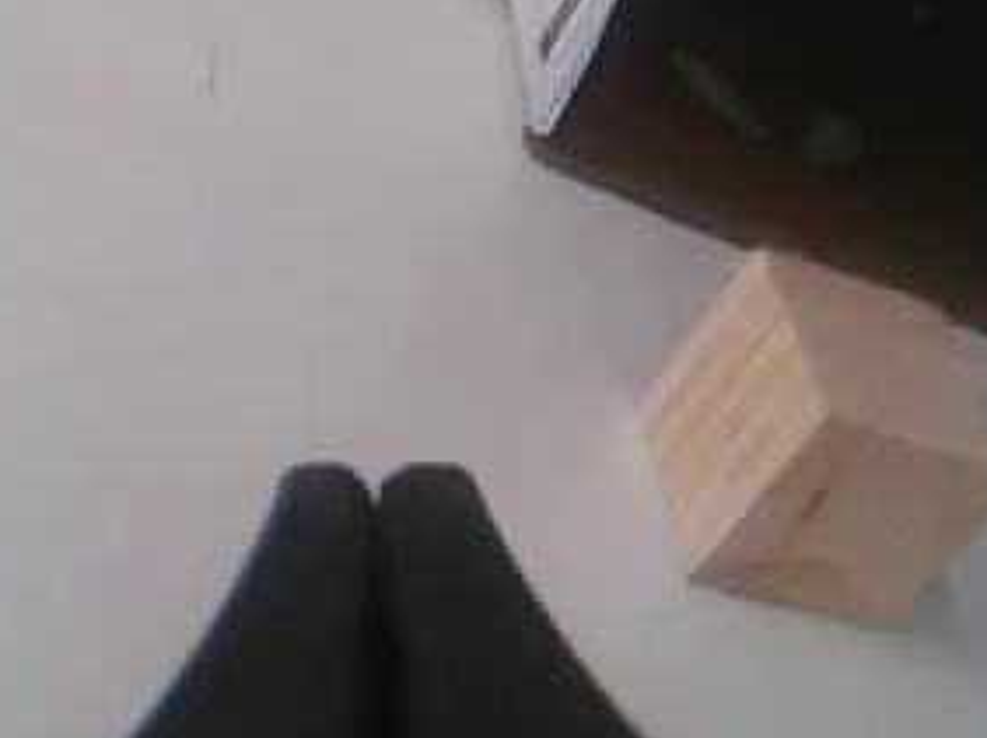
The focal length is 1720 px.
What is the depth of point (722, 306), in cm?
43.2
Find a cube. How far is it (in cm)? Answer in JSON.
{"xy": [831, 438], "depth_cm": 38.7}
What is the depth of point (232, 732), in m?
0.082
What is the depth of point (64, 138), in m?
0.428
